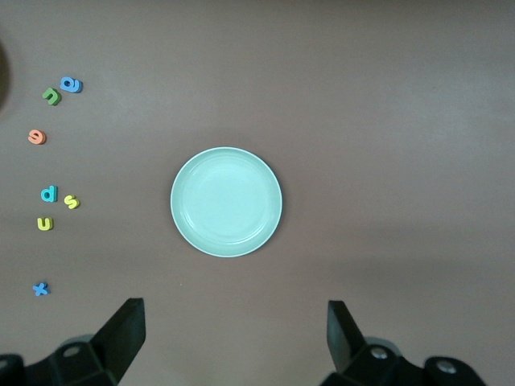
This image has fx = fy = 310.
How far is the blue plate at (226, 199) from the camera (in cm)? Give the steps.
True span ≈ 19.8 cm
Opposite edges: (170, 202), (282, 202)
Apparent span = 282 − 170 = 112 px
Distance = focal length × true span / apparent span = 310 × 19.8 / 112 = 54.8 cm
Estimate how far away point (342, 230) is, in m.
0.58
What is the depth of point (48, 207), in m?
0.59
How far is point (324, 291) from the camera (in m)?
0.60
